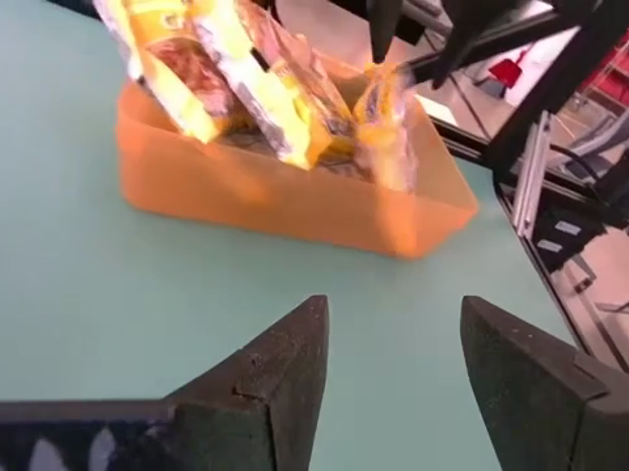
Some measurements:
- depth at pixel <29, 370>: 0.18 metres
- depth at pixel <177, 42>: 0.24 metres
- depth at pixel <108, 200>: 0.26 metres
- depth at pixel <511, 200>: 0.49 metres
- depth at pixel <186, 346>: 0.22 metres
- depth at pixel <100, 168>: 0.28 metres
